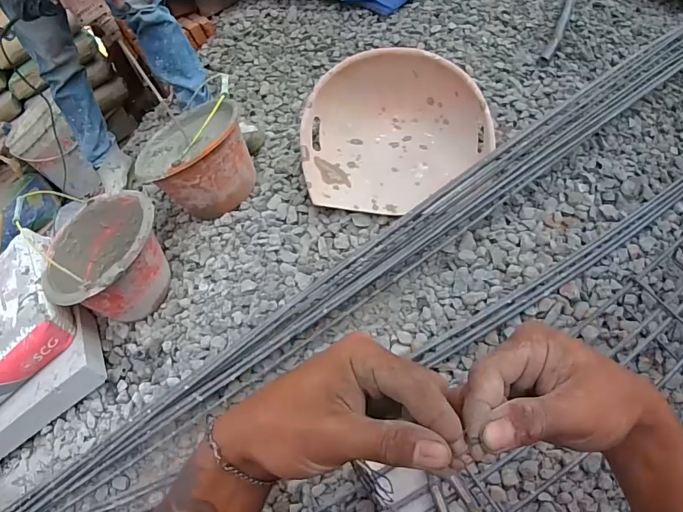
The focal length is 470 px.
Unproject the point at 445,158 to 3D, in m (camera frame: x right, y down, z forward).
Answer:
(0.233, -0.221, 1.024)

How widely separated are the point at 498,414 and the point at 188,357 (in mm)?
771

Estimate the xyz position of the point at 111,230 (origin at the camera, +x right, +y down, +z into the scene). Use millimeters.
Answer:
(-521, -68, 979)

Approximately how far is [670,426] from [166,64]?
3.978ft

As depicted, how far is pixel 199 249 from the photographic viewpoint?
1.016 m

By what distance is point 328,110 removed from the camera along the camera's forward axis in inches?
41.66

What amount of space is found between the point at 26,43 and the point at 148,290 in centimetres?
74.7

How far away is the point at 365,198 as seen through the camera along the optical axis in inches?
38.99

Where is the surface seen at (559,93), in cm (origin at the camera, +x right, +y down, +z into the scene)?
(55.8, -43.0, 106.2)

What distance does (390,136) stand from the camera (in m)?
1.078

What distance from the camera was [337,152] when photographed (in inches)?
41.64

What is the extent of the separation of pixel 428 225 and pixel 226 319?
428mm

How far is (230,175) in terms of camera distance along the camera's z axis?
100.1 centimetres

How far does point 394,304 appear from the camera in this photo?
2.760 ft

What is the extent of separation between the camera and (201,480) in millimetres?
231

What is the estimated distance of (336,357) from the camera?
225 millimetres
